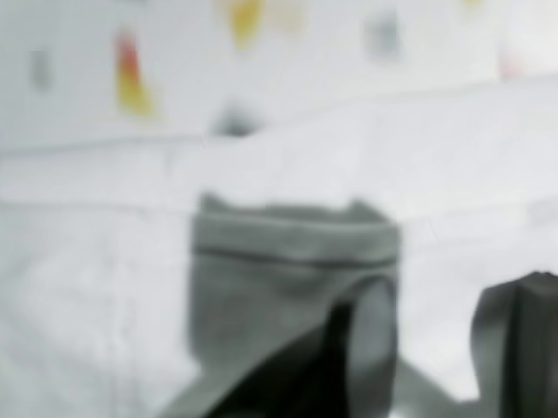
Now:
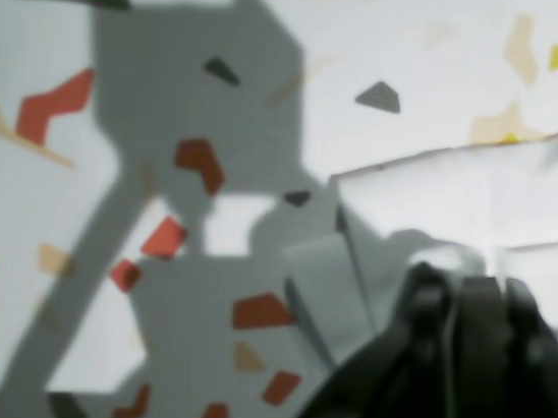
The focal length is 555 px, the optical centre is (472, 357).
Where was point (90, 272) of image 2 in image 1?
out of view
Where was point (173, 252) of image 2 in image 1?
out of view
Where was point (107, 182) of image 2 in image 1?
out of view
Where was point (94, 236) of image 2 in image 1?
out of view
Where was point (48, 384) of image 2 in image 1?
out of view
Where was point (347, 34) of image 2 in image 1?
out of view
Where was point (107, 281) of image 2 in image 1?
out of view
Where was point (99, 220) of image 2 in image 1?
out of view
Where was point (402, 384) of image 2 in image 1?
on the gripper
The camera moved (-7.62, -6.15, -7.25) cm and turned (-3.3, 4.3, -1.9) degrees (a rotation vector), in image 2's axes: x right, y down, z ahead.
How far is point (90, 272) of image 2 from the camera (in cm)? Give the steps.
Match in image 1: out of view, so can't triangulate
Depth ≈ 12.7 cm
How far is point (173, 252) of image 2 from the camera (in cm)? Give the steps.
Match in image 1: out of view, so can't triangulate
Depth ≈ 12.7 cm
